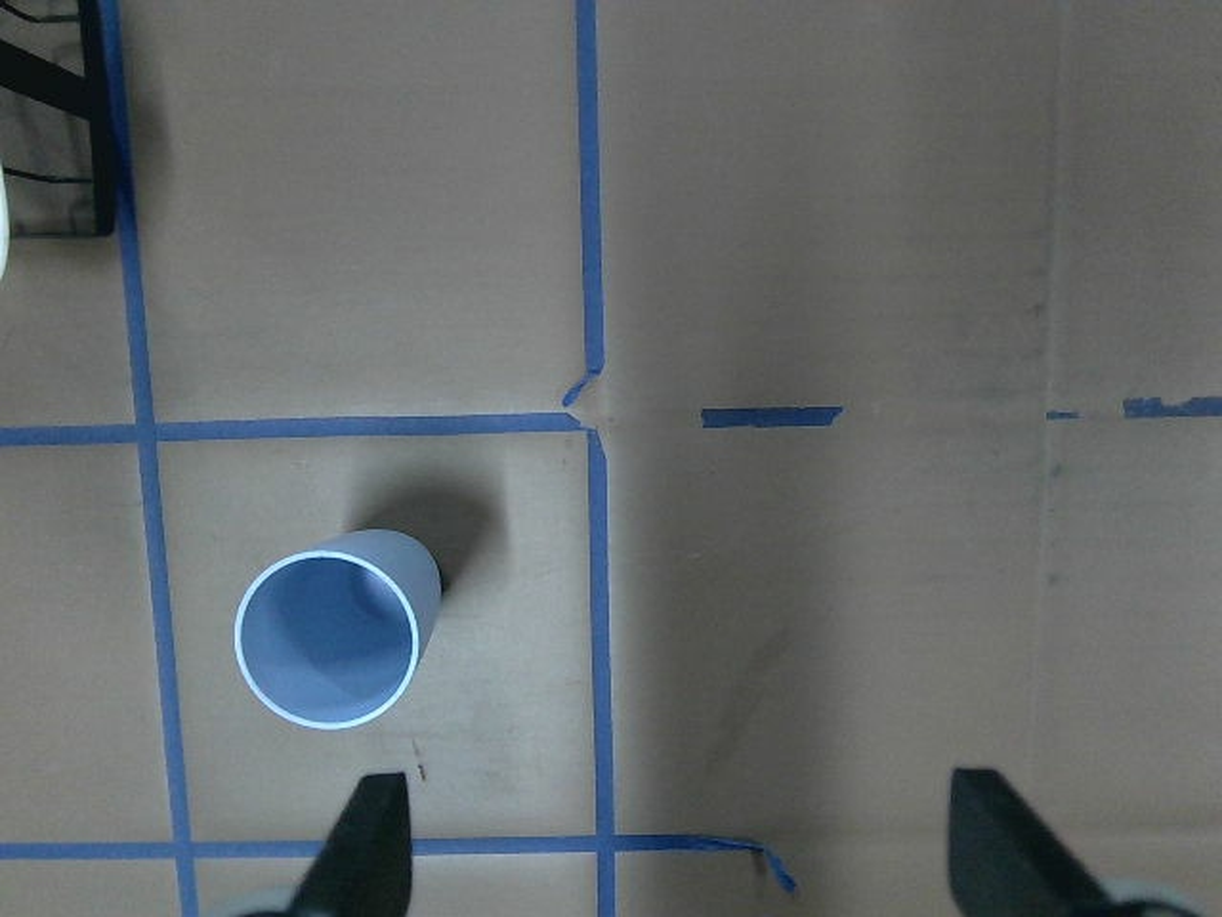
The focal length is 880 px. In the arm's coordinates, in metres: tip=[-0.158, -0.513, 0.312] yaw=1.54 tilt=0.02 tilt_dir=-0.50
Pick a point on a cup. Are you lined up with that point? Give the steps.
Cup: pixel (337, 619)
Where the gripper would land: (645, 494)
Offset right in the image: about -0.163 m
Offset up in the image: about -0.062 m
Image right, in the arm's axes = (cos(yaw), sin(yaw)) = (cos(1.54), sin(1.54)) = (0.031, 1.000)
Image up, in the arm's axes = (-sin(yaw), cos(yaw)) = (-1.000, 0.031)
Move = offset right * image right + offset up * image up = -0.163 * (0.031, 1.000) + (-0.062) * (-1.000, 0.031) = (0.057, -0.165) m
Goal = tip + move = (-0.158, -0.513) + (0.057, -0.165) = (-0.101, -0.678) m
Length of the move = sqrt(0.057^2 + (-0.165)^2) = 0.175 m
Lined up (within 0.02 m)? 0.175 >= 0.02, so no
